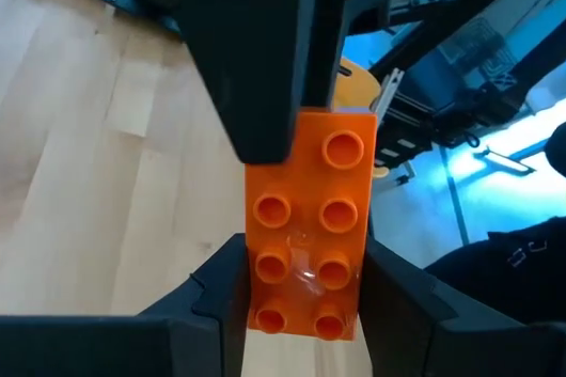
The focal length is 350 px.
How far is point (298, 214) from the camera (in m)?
0.087
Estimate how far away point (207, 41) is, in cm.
7.1
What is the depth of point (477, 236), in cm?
220.7
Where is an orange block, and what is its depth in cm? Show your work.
Position in the image: (307, 194)
Edges: (295, 333), (314, 109)
Size in pixels = √((314 − 295)² + (333 − 109)²) = 225 px
True size ≈ 6.0 cm
Distance from the camera = focal length × true size ÷ size in pixels = 350 × 6.0 ÷ 225 = 9.3 cm
